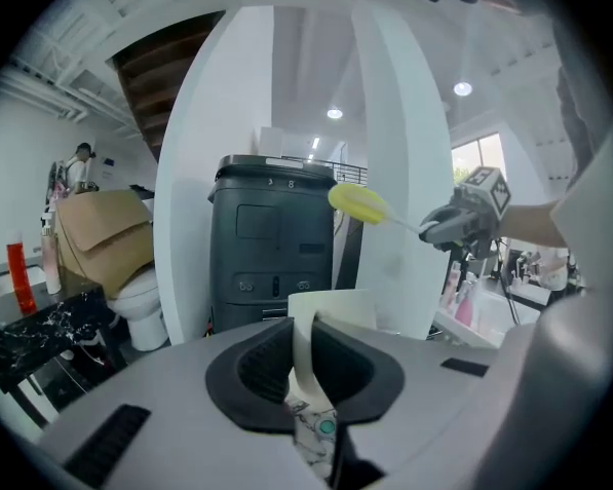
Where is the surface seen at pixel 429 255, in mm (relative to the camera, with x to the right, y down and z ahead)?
(348, 29, 374)

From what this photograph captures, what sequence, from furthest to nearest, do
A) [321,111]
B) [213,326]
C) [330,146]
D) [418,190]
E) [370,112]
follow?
[330,146] → [321,111] → [213,326] → [370,112] → [418,190]

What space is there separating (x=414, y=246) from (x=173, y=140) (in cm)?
92.5

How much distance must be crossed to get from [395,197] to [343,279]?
631mm

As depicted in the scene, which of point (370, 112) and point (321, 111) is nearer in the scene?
point (370, 112)

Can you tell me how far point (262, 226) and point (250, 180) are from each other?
17.9cm

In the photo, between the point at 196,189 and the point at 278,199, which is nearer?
the point at 278,199

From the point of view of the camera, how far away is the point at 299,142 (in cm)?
476.9

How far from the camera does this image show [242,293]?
558 mm

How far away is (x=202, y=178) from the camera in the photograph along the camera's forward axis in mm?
667

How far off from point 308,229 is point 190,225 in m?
0.544

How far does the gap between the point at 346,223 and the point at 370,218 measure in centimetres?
79.8

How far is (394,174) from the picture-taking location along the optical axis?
39.5 cm

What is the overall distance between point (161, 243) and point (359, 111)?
5.955 metres

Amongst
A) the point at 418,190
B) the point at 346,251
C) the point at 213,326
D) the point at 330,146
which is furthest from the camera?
the point at 330,146

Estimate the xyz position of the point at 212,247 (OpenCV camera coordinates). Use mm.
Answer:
(-372, 8, 548)

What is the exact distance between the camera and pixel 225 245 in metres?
0.527

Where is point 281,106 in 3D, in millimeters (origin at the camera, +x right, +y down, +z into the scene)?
(-678, -4090, 3601)

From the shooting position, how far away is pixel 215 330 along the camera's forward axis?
0.584m

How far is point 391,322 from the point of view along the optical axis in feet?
1.277

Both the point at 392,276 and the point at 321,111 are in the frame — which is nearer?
the point at 392,276

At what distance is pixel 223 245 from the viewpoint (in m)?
0.527

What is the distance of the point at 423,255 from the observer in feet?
1.214
